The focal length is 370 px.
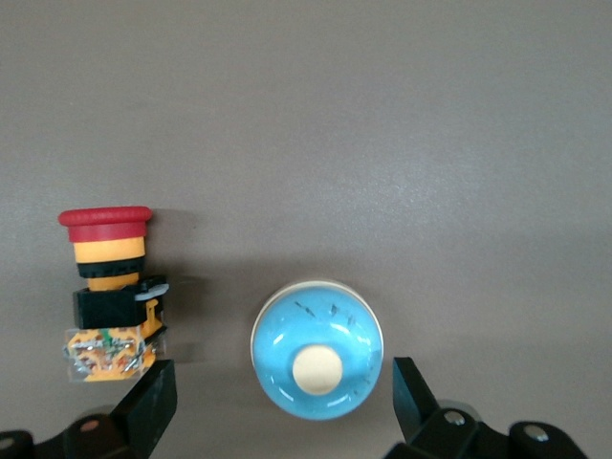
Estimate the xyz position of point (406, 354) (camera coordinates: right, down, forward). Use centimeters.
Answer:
(5.0, 6.2, 18.7)

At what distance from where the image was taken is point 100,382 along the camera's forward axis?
0.616ft

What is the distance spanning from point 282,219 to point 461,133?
10.1cm

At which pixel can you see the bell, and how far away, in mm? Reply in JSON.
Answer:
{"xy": [318, 350], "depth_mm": 151}

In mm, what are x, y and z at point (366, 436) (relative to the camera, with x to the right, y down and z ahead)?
(30, 104, 186)

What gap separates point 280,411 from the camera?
187mm

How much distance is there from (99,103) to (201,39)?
0.204ft

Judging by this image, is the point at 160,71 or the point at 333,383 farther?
the point at 160,71

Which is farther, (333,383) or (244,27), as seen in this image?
(244,27)

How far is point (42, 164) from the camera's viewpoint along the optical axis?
0.624 feet

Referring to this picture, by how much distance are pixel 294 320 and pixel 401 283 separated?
62 mm

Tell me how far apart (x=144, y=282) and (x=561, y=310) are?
20.3 centimetres

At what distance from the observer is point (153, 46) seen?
7.50 inches

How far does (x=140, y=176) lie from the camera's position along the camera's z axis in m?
0.19

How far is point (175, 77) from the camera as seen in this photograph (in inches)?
7.49

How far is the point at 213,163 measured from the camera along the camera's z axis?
0.19 m

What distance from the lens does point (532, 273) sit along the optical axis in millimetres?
186

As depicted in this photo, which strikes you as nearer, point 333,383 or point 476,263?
point 333,383
